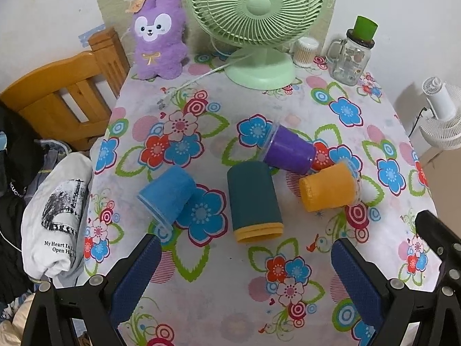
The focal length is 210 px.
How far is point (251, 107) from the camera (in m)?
0.414
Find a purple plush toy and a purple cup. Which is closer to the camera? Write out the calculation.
Purple plush toy: at (158, 36), depth: about 35.4 cm
Purple cup: at (289, 151), depth: about 30.4 cm
Comparison: 30.4 < 35.4
Answer: purple cup
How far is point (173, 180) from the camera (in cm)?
28.1
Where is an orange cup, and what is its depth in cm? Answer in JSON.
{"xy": [328, 189], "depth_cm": 28.1}
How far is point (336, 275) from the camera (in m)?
0.278
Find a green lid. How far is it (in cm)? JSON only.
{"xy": [365, 28], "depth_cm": 32.5}
